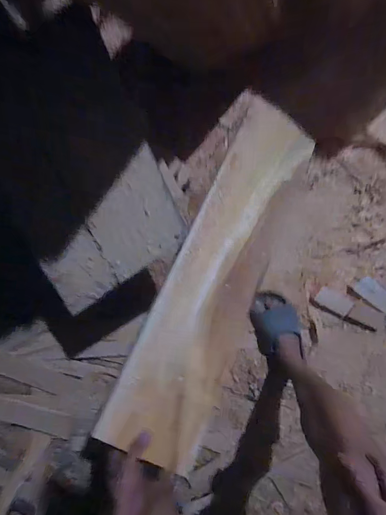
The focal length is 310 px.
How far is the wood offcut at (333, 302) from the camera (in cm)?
85.8
